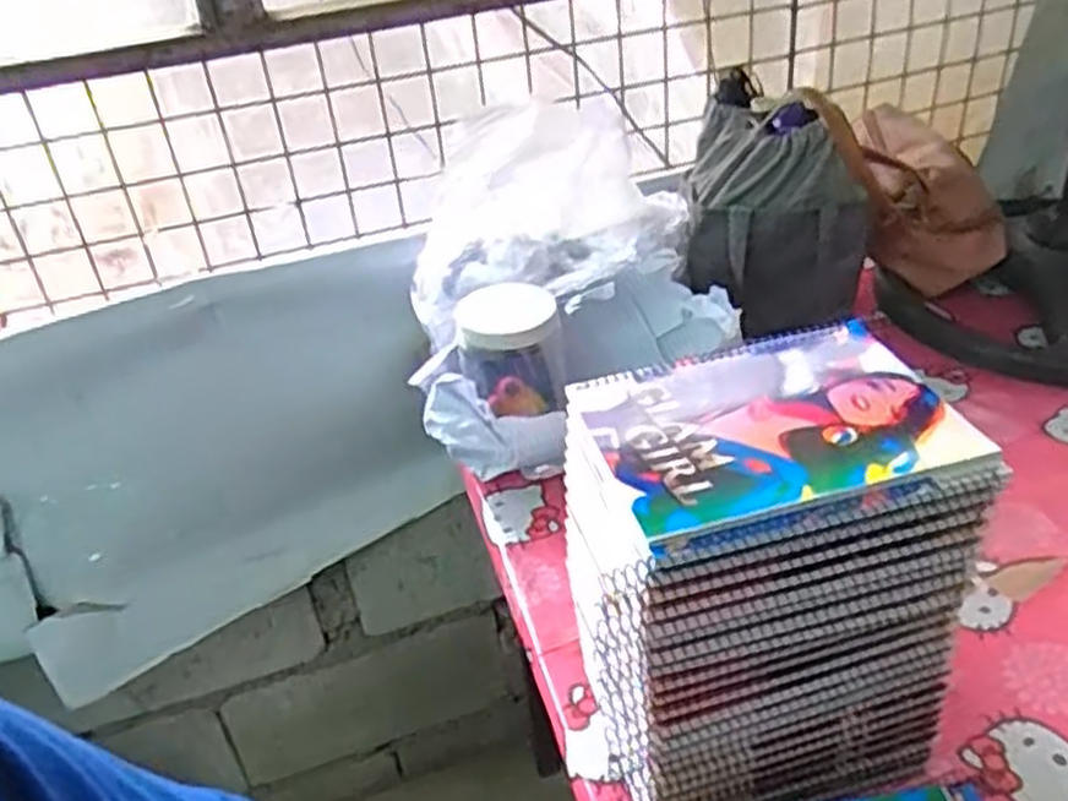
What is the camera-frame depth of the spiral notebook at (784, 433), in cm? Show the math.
Edges: (606, 498), (962, 416)
Actual size across the line of sight ~ 21.3 cm
Apparent size = sqrt((962 - 606)**2 + (498 - 416)**2) = 365 px
Focal length ~ 920 px
Depth = focal length * actual size / apparent size = 920 * 21.3 / 365 = 53.7 cm
